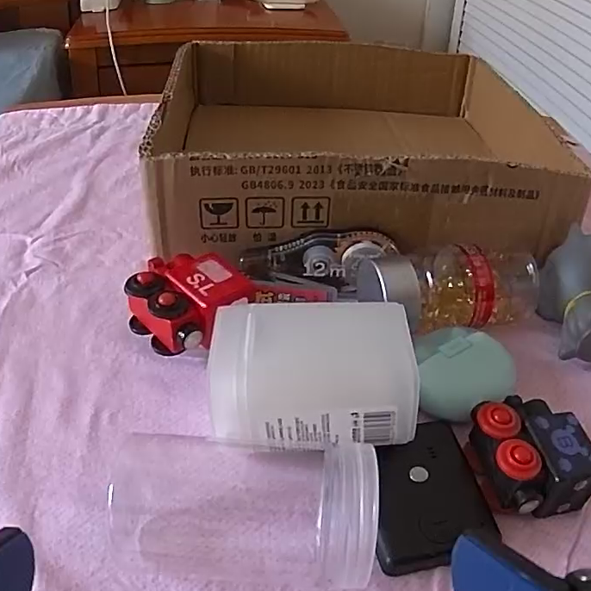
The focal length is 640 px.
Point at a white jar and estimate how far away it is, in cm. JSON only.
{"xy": [301, 373], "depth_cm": 24.6}
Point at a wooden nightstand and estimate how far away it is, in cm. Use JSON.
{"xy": [148, 34], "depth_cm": 92.8}
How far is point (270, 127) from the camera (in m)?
0.484
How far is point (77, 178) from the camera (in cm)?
44.7
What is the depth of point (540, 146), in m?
0.373
